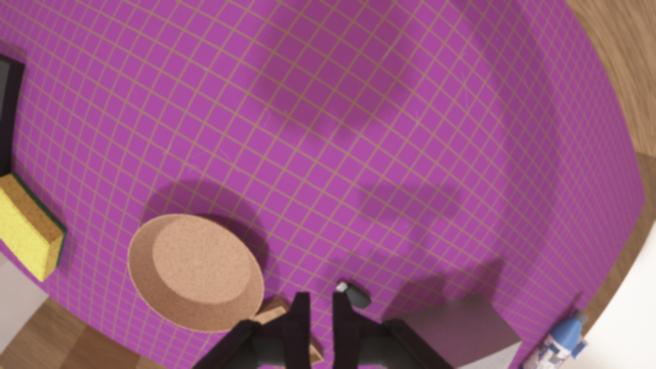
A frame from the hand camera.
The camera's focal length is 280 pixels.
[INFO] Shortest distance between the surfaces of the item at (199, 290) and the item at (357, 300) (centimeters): 6 cm
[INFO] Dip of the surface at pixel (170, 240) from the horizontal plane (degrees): 0°
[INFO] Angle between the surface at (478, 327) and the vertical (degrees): 0°
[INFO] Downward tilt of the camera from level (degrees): 71°
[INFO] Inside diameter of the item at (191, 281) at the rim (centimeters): 10 cm
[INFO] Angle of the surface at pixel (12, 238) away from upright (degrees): 90°
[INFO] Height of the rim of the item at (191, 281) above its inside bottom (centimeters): 2 cm
